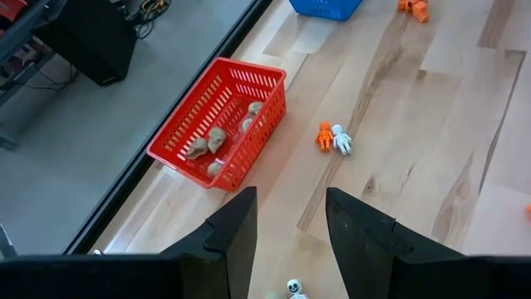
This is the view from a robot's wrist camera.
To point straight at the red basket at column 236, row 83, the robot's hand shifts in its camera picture up.
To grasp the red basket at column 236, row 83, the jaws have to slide left.
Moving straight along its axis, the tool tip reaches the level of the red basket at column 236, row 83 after 281 mm.
